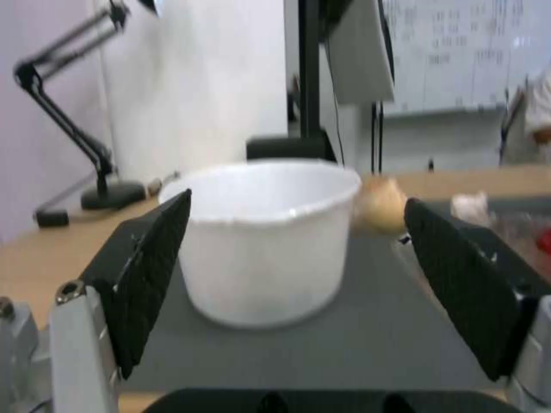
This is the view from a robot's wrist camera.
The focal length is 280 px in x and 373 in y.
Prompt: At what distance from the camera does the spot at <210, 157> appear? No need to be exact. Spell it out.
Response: Thirty-three inches

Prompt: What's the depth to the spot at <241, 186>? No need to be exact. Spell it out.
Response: Sixteen inches

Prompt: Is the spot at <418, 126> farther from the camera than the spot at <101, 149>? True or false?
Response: True

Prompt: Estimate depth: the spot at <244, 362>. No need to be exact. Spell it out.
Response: Nine inches

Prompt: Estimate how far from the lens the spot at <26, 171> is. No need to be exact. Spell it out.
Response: Thirty-one inches

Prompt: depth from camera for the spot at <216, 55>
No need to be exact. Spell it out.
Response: Thirty inches

